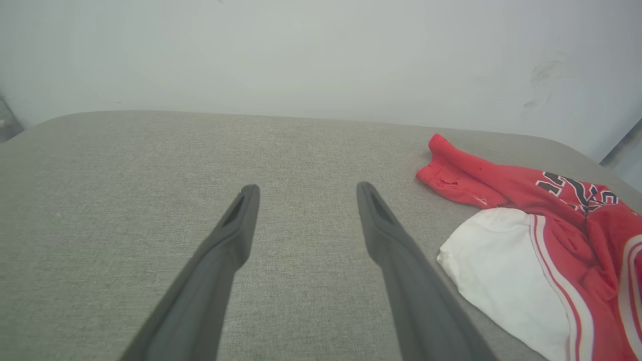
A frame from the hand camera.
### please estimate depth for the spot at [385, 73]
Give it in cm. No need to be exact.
It's about 59 cm away.

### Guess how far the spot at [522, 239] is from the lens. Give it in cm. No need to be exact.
25 cm from the camera.

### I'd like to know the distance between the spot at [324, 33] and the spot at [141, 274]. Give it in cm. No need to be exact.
About 53 cm apart.

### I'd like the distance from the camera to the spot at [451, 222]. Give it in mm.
The depth is 273 mm.

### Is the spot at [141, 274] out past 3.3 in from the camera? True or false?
true

